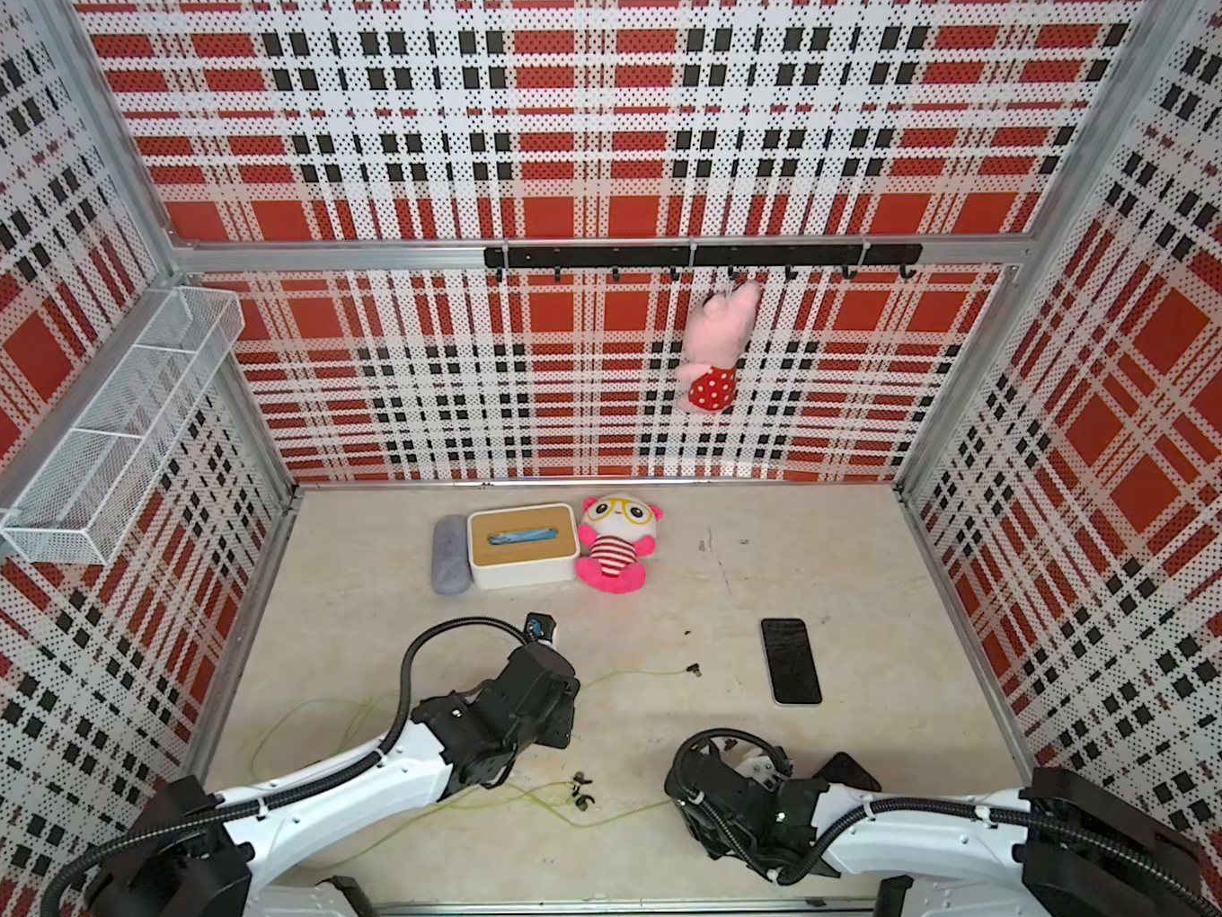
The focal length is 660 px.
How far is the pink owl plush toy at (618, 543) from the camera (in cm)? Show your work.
Endpoints: (580, 540), (655, 546)
Physical size ≈ 12.3 cm
Size in the image = √((655 - 580)² + (546 - 540)²) = 75 px
Depth = focal length × physical size / size in the image = 660 × 12.3 / 75 = 108.2 cm
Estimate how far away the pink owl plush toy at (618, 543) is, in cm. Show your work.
Endpoints: (614, 595), (622, 491)
Physical size ≈ 17.9 cm
Size in the image = √((622 - 614)² + (595 - 491)²) = 104 px
Depth = focal length × physical size / size in the image = 660 × 17.9 / 104 = 113.6 cm
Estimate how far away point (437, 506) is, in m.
1.227
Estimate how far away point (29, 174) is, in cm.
69.5
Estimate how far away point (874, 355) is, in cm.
107.1
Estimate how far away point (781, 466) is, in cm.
126.9
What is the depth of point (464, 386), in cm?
112.5
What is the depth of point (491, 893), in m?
0.802
